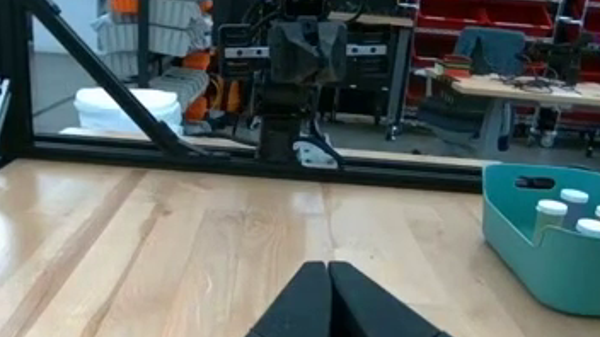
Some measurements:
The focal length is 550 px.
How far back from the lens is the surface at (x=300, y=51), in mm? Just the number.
539
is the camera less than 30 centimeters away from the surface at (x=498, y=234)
no
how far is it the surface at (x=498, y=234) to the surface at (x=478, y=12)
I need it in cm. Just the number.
358.4
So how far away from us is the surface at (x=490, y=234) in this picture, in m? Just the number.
0.599
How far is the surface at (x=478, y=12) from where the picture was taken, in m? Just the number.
3.826
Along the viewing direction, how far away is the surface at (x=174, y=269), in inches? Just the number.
19.3
